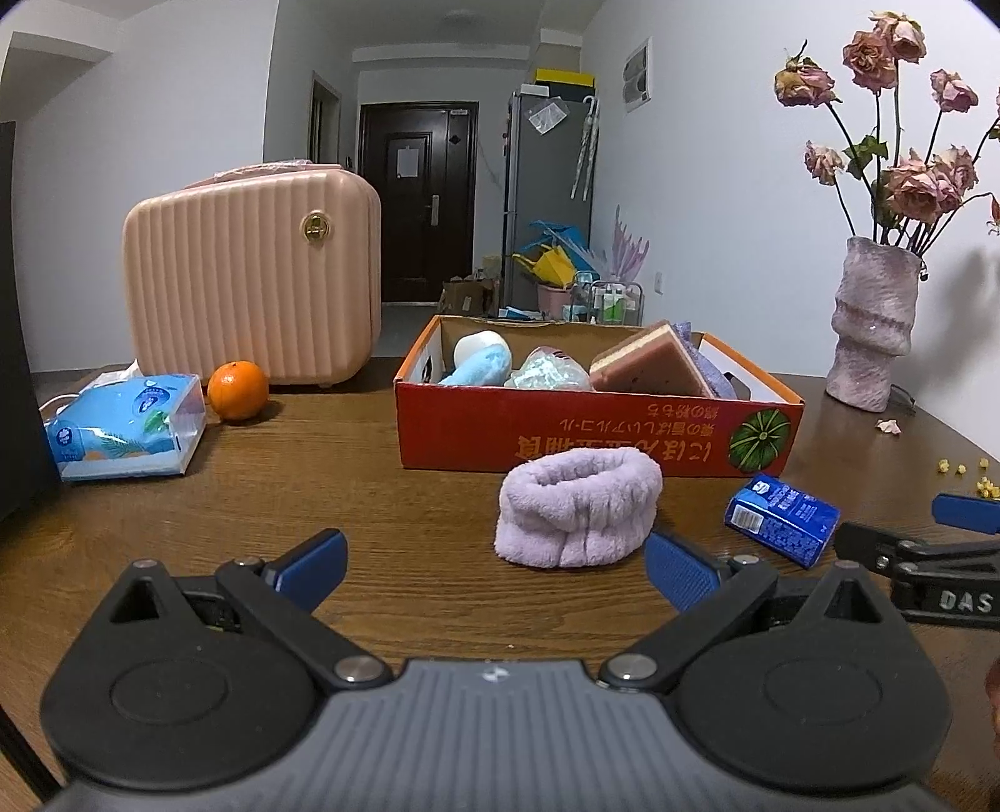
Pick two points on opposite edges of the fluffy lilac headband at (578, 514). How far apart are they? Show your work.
True span ≈ 7.1 cm
Opposite edges: (577, 448), (579, 568)
Span in pixels = √((579 - 577)² + (568 - 448)²) = 120 px
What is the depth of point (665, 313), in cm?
175.6
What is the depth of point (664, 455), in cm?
34.0
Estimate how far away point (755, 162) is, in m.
1.037
